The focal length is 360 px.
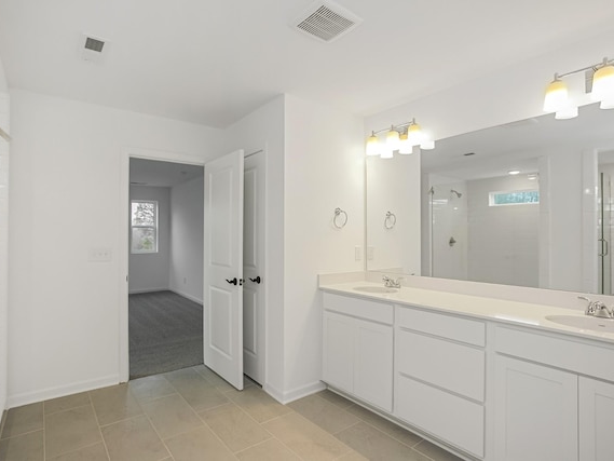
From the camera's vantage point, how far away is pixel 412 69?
2424mm

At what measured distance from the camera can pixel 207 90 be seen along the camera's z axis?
8.94ft

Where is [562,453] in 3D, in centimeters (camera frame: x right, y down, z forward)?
(117, 103, 166)

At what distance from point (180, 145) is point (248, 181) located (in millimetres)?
826

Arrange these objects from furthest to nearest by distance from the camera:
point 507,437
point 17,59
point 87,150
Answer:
point 87,150
point 17,59
point 507,437

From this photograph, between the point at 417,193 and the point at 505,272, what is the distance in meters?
0.91

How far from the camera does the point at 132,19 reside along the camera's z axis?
1840 mm

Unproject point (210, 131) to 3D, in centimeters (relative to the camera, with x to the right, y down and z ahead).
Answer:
(-98, -102, 365)

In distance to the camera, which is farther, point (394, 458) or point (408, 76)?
point (408, 76)

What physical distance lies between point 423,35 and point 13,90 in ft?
9.63

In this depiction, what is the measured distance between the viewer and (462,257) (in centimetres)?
267

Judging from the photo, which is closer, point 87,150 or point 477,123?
point 477,123

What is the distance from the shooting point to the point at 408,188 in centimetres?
302

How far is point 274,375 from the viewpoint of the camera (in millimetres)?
2909

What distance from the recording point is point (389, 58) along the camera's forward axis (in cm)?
228

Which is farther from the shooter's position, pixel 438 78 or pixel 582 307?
pixel 438 78

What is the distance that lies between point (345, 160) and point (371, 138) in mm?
290

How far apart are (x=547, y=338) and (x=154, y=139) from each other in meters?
3.31

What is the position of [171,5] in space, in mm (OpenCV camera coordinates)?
(-660, -1088, 1728)

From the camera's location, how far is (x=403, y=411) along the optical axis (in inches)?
91.7

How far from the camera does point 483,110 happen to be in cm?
248

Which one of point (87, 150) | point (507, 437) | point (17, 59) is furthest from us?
point (87, 150)

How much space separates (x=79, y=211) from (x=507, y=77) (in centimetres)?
336
